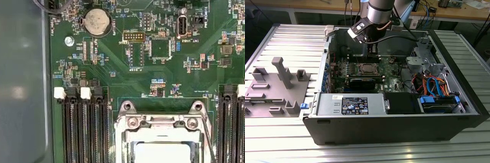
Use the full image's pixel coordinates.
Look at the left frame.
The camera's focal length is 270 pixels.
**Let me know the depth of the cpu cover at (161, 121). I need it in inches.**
Approximately 8.3 in.

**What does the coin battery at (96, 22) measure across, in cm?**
Approximately 2.0 cm.

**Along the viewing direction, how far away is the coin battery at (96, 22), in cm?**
Approximately 20.7 cm.

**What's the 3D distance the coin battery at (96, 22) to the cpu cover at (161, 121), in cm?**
Approximately 9.1 cm.

